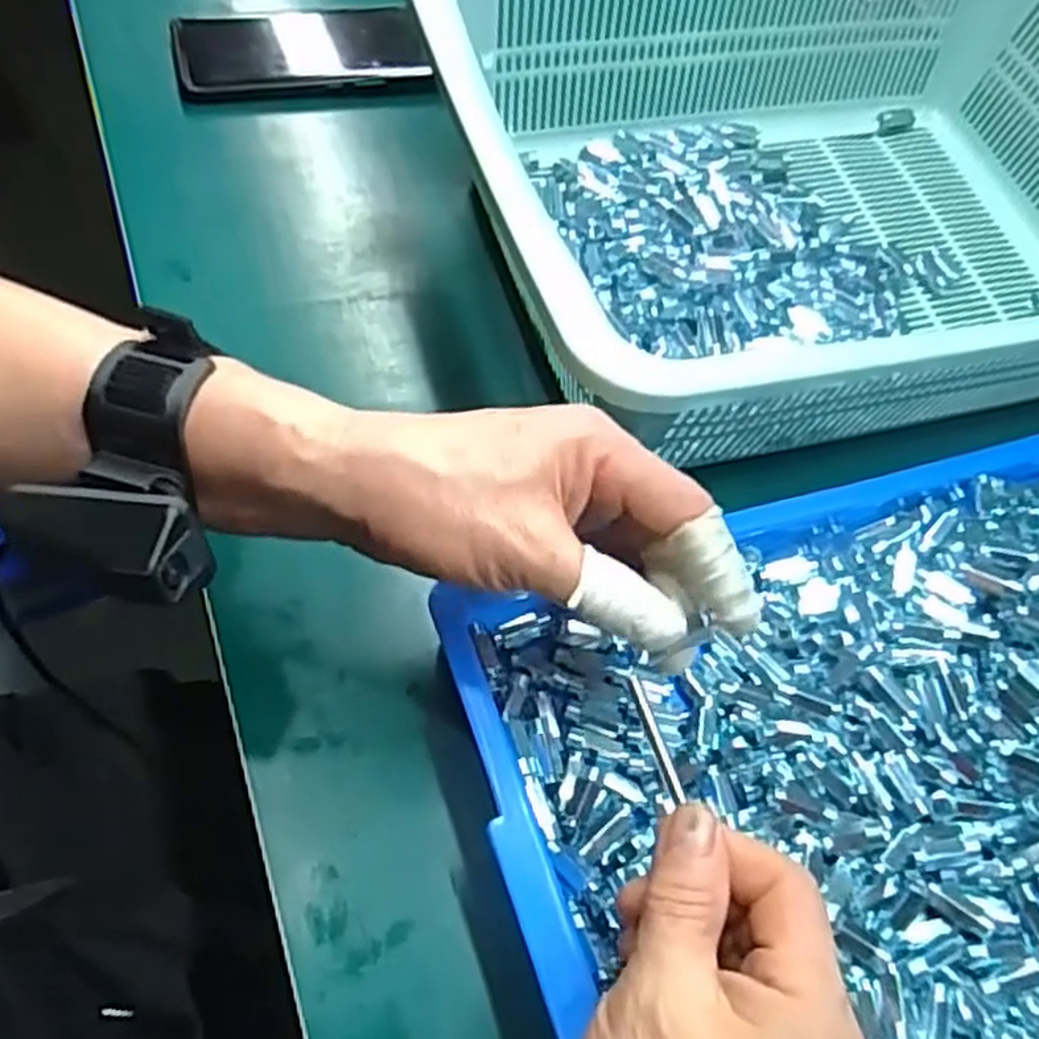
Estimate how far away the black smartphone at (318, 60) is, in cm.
58.3
